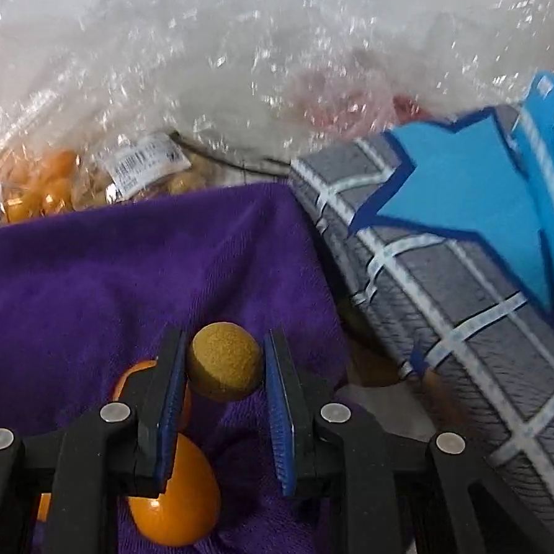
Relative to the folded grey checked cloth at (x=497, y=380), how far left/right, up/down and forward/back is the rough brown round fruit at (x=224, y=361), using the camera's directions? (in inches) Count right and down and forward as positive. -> (-3.5, -0.4, +0.4)
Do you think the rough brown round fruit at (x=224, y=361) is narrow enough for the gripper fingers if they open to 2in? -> Yes
